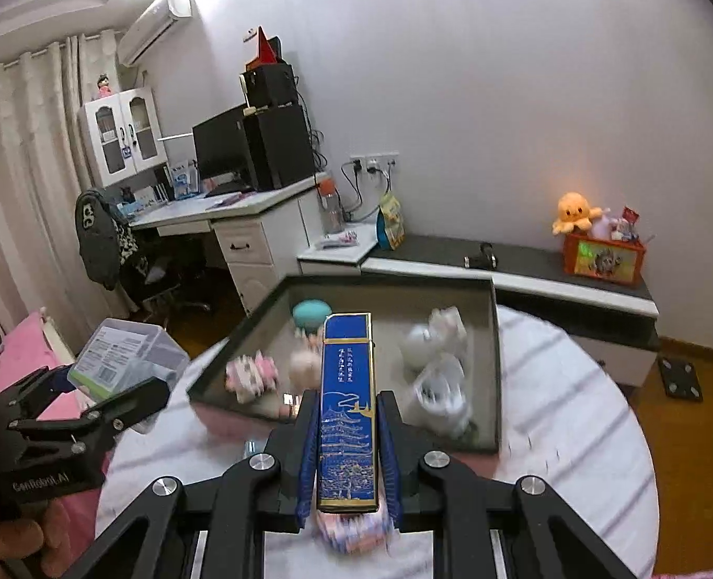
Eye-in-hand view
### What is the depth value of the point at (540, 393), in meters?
The depth is 0.263 m.

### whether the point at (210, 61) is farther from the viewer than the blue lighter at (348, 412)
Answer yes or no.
yes

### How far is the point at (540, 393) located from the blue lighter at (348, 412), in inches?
Estimated: 9.9 in.

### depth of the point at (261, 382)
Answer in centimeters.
Depth: 31.0 cm.

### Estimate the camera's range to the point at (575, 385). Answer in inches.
10.2 in or so.

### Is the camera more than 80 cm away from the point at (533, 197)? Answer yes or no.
yes

